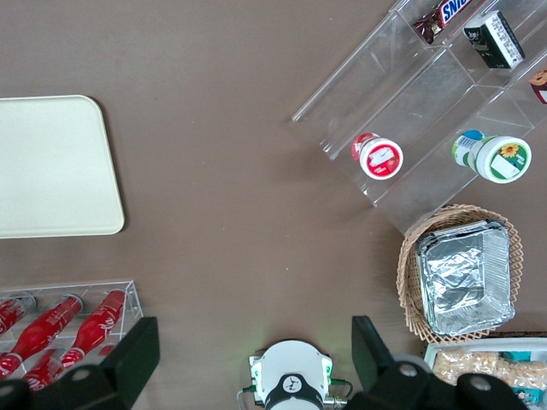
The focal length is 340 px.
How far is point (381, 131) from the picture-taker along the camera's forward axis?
59.9 centimetres

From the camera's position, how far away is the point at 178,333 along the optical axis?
743 mm

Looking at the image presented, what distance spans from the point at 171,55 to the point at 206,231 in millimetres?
316

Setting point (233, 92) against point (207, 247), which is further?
point (207, 247)

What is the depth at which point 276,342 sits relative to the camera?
74.9 cm

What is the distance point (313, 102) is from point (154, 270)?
1.484 ft

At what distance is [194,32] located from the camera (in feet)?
1.792

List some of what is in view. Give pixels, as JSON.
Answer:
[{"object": "tray", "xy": [48, 166]}]

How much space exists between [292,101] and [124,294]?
0.506m

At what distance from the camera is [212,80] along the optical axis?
1.872ft

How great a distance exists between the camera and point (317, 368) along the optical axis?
0.729 meters

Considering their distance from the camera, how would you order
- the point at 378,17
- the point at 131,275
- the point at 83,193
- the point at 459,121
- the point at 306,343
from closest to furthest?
the point at 378,17
the point at 459,121
the point at 83,193
the point at 131,275
the point at 306,343

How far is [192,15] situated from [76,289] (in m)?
0.578

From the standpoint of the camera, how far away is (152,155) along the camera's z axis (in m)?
0.610

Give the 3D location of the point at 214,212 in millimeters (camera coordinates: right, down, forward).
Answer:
(-121, 19, 646)

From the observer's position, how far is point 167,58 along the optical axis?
55.8 cm

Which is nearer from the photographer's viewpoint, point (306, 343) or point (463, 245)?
point (463, 245)

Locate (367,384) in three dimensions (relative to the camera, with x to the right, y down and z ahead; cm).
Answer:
(3.1, 6.3, 11.8)
